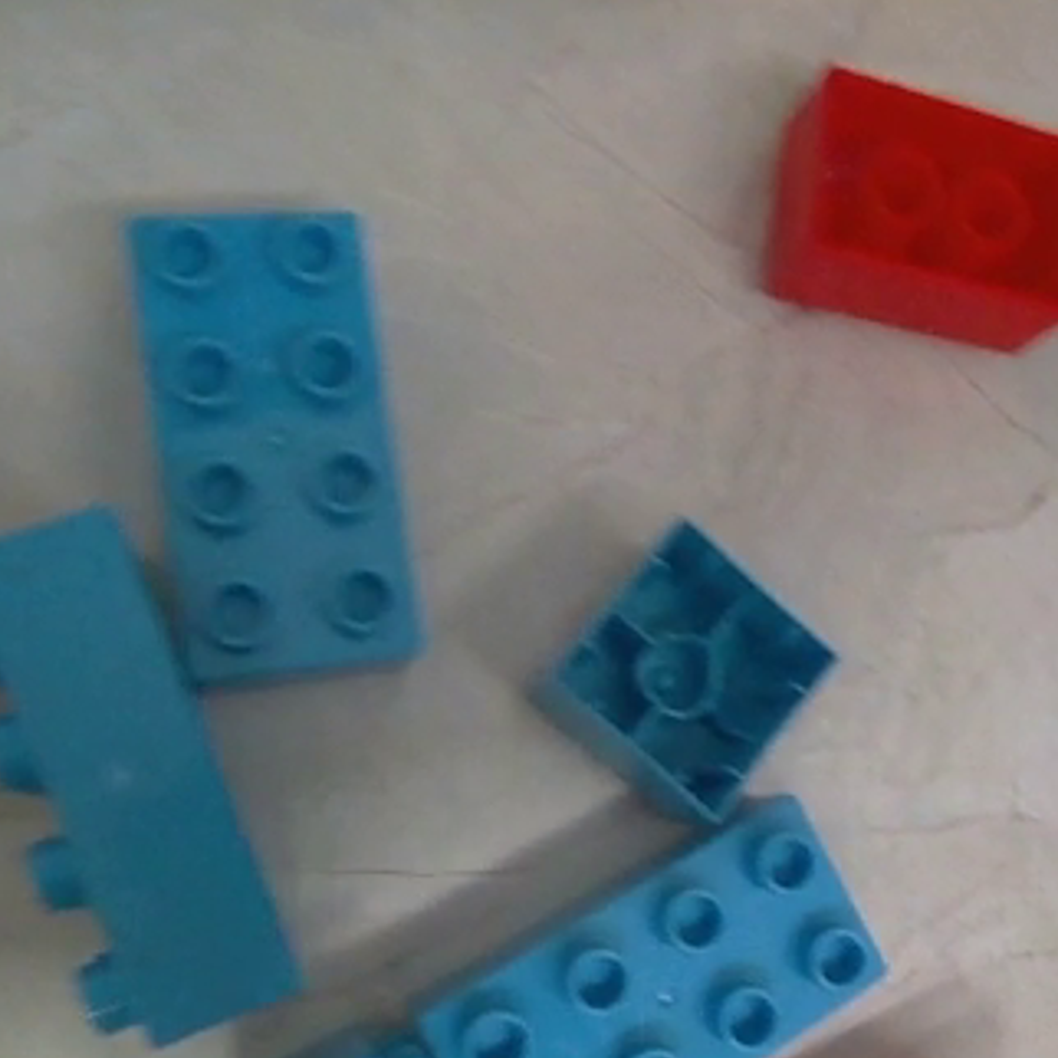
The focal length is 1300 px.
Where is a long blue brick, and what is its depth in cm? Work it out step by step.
Location: (100, 734)
Edges: (10, 534), (210, 1024)
Size in pixels = sqrt((210 - 10)**2 + (1024 - 534)**2) = 529 px
Actual size ~ 6.3 cm
Distance from the camera = focal length * actual size / size in pixels = 1300 * 6.3 / 529 = 15.5 cm
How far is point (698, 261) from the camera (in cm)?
21.7
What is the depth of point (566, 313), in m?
0.209
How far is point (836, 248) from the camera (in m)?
0.199
